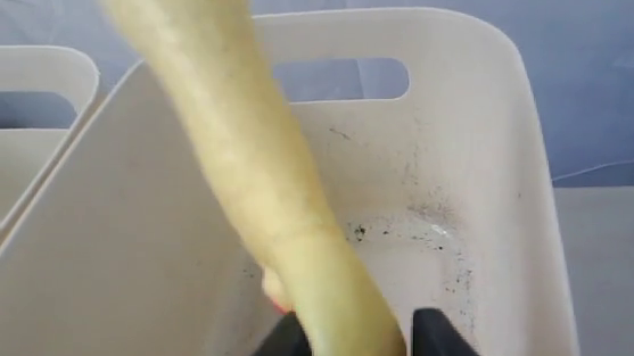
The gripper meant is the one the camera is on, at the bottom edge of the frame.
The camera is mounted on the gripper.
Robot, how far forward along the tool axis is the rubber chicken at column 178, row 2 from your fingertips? 10 millimeters more.
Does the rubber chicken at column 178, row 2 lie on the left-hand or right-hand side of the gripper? Left, that's it.
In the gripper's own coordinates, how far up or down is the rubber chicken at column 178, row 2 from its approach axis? The gripper should go 70 millimeters up.
